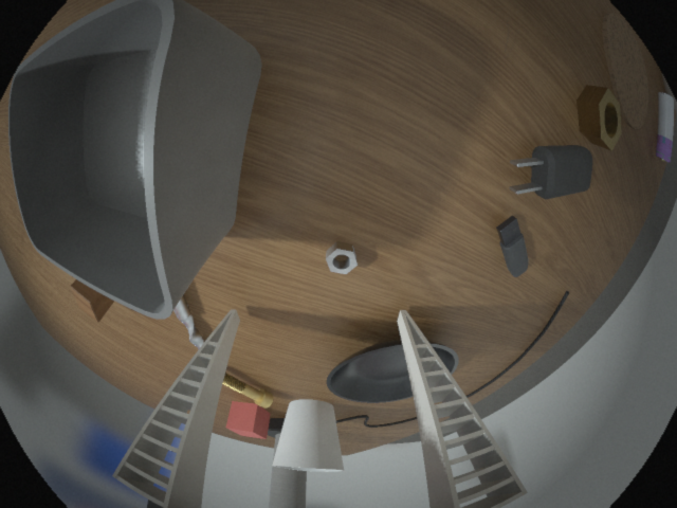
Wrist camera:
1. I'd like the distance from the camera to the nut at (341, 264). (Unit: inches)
Approximately 4.3 inches.
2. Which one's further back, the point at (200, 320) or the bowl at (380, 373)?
The bowl at (380, 373) is the farther one.
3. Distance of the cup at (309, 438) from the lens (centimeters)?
About 17.0 centimeters.
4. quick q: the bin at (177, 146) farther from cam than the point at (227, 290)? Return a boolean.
False
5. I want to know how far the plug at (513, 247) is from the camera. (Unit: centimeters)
Close to 9.7 centimeters.
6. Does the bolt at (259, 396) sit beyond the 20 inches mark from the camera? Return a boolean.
False
